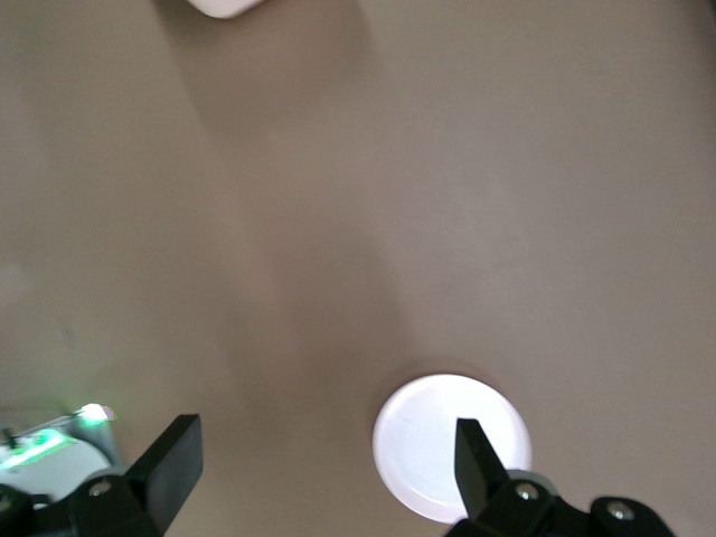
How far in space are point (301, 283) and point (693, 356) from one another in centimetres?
47.3

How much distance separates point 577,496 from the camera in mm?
518

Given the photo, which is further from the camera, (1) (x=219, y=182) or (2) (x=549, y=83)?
(1) (x=219, y=182)

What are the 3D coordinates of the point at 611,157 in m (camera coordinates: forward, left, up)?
(0.500, -0.292, 0.132)

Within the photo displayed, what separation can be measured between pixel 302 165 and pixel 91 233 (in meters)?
0.330

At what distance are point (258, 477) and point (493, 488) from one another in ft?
1.824

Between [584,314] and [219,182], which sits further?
[219,182]

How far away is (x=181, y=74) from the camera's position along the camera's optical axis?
589 millimetres

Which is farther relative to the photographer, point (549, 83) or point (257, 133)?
point (257, 133)

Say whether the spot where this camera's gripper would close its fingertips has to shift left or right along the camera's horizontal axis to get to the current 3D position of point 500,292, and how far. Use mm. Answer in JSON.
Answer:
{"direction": "right", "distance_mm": 181}

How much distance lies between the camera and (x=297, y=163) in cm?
56.7

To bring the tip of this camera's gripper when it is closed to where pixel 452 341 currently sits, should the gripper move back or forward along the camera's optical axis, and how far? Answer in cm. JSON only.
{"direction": "forward", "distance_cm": 37.6}

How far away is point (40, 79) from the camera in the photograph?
62.8 centimetres

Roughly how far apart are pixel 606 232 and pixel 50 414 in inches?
31.69

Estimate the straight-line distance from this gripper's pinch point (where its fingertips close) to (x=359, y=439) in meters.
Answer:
0.432

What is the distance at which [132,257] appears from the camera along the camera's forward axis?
2.002 ft

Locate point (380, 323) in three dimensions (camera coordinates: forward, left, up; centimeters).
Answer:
(55.5, -2.6, -6.9)

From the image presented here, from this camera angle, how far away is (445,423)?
542mm

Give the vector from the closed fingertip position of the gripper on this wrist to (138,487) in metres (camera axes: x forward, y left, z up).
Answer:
(-0.051, 0.048, 0.003)

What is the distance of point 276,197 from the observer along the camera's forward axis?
0.573 metres

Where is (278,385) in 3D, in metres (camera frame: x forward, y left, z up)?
(0.581, 0.111, -0.155)

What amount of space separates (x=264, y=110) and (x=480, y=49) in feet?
0.929

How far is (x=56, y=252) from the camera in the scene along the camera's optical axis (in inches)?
24.87

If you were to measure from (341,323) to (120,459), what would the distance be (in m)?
0.388

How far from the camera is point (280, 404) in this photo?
582 millimetres
